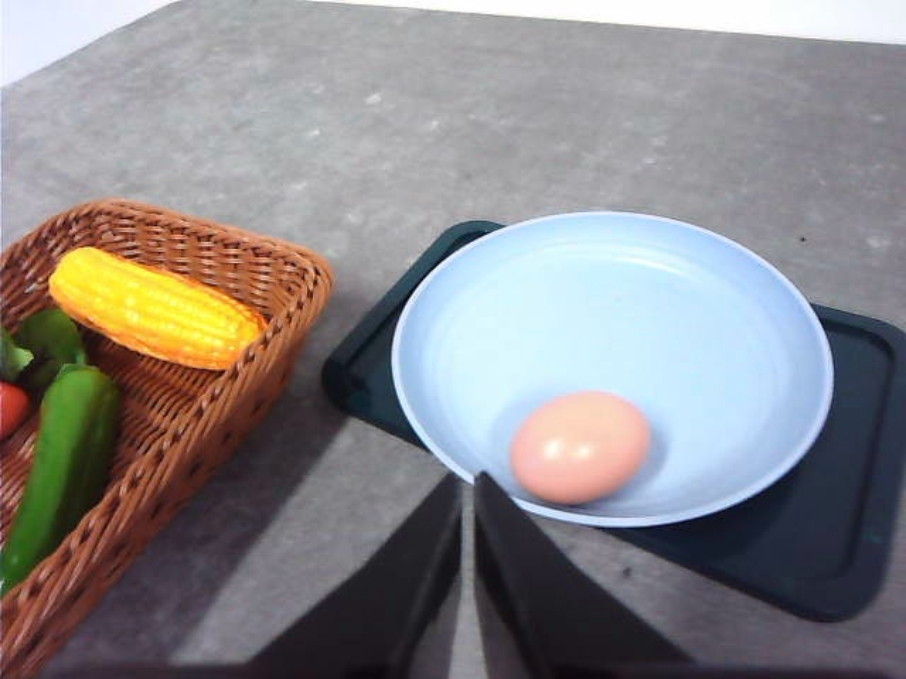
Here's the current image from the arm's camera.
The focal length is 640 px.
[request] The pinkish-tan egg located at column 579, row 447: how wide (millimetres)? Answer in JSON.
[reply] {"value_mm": 58}
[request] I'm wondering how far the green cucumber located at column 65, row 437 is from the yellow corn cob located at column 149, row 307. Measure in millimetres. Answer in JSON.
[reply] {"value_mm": 73}
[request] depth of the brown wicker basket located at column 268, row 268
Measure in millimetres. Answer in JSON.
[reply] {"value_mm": 334}
